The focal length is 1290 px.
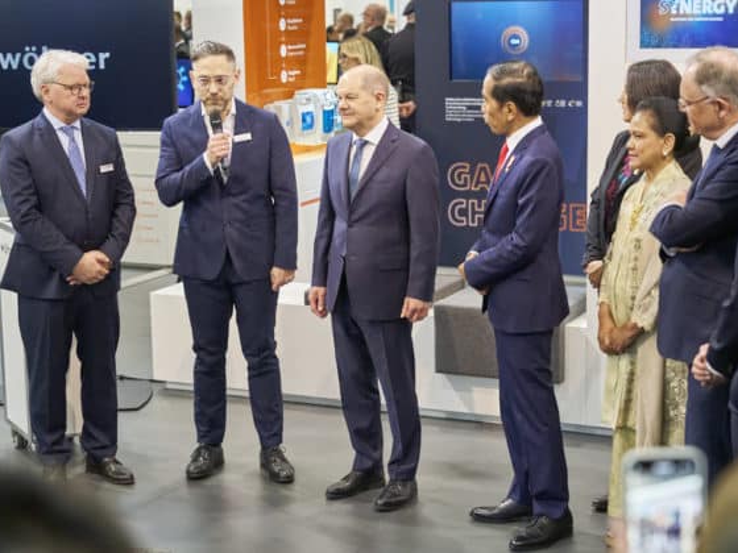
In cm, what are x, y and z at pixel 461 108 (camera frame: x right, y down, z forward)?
(48, -86, 663)

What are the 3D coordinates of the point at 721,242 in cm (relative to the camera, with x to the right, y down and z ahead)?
(99, -9, 363)

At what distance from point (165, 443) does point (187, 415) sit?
415mm

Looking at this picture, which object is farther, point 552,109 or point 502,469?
point 552,109

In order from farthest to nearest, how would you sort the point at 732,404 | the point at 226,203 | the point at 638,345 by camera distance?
the point at 226,203, the point at 638,345, the point at 732,404

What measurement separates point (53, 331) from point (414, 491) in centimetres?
150

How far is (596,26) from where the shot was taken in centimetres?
522

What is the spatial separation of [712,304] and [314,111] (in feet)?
13.9

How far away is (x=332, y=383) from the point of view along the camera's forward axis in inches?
239

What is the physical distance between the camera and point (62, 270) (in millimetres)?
4818

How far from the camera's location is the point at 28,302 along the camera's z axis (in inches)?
195

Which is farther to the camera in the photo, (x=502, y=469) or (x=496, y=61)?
(x=496, y=61)

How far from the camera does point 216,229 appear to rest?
4.95 metres

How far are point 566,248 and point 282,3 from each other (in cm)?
221

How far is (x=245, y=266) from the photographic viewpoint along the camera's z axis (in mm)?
4959

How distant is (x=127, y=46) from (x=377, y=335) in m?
2.12

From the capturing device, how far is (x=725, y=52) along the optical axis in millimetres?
3628

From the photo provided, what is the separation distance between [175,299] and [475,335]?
5.14 feet

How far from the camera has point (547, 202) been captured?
4.16 m

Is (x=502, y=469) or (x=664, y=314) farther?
(x=502, y=469)

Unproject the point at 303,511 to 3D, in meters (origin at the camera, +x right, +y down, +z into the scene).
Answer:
(-0.24, 0.86, 4.73)

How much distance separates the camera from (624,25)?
17.0ft

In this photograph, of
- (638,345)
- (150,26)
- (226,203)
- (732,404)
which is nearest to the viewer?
(732,404)
